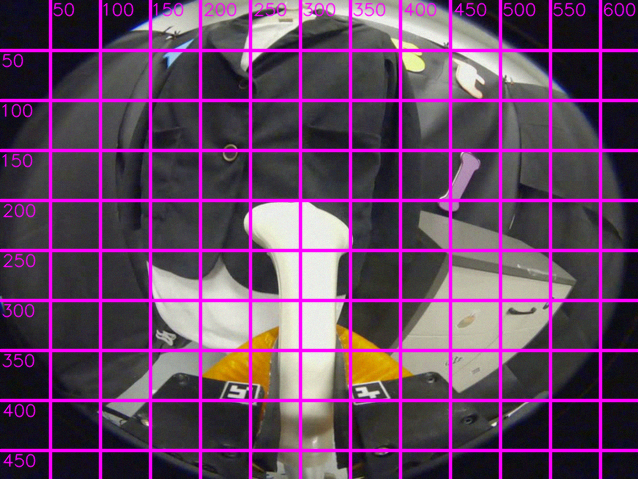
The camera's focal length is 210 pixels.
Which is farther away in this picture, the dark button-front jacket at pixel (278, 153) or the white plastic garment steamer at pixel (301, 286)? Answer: The dark button-front jacket
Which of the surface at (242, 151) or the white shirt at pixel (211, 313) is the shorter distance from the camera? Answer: The surface at (242, 151)
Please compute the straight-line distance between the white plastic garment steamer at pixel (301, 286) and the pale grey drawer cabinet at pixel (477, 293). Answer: 31.6 cm
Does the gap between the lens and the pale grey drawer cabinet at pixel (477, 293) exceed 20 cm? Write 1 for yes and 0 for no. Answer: 1
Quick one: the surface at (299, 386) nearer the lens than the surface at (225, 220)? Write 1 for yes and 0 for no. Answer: 1
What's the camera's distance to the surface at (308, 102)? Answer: 22.4 cm
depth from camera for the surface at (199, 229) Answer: 24.8 cm
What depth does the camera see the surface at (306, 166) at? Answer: 25.2 cm
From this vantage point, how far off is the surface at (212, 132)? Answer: 21.8 cm
